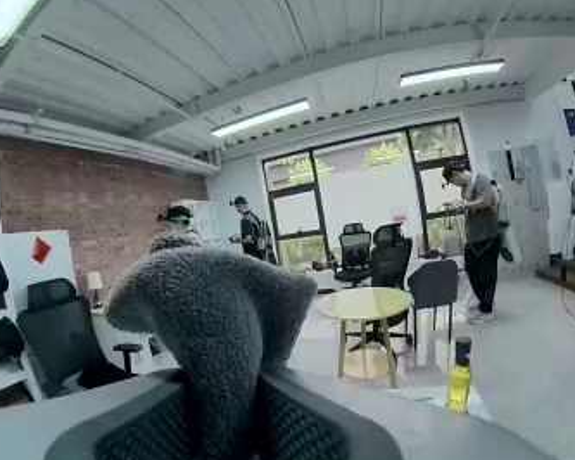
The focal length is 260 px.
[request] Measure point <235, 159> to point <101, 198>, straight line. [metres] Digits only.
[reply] 2.88
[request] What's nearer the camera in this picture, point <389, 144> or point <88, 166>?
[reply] point <88, 166>
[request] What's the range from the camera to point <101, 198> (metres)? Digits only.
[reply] 2.65
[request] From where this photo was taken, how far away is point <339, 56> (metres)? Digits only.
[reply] 2.51
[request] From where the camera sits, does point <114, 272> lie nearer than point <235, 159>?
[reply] yep
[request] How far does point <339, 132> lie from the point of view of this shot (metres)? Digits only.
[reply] 4.74
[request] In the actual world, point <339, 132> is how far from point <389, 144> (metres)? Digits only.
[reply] 0.92
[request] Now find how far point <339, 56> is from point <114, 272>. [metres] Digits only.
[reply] 3.54
